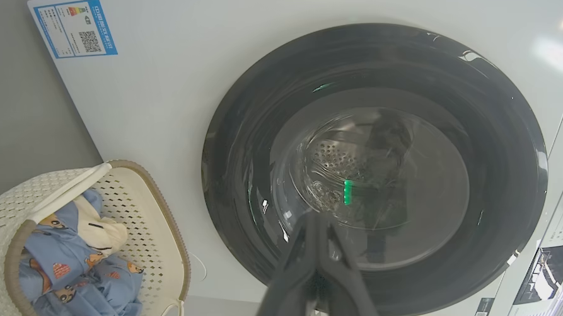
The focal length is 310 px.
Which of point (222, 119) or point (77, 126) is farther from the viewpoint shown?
point (77, 126)

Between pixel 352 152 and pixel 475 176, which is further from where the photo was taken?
pixel 352 152

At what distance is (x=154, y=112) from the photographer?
0.45m

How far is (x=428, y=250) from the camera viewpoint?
0.45m

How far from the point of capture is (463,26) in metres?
0.30

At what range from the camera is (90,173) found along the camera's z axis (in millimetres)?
380

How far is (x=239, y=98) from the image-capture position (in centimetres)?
37.7

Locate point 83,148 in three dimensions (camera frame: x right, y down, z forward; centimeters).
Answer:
(-30.7, -1.5, 52.3)

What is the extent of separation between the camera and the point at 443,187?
416mm

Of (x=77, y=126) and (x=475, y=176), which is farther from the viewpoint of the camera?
(x=77, y=126)

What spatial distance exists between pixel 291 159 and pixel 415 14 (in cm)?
25.4

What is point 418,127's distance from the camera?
392 mm

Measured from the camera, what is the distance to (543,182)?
0.33 metres

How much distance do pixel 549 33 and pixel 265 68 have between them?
30.2 centimetres

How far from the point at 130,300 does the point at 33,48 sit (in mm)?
374

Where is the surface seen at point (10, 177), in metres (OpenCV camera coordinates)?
(-0.338, 0.024, 0.423)

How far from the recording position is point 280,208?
49.9cm

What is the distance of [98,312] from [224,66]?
359 millimetres

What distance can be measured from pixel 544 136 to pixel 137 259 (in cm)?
63.3

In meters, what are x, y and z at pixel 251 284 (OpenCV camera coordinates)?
(-0.058, 0.248, 0.613)

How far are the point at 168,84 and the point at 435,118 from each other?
1.118 ft
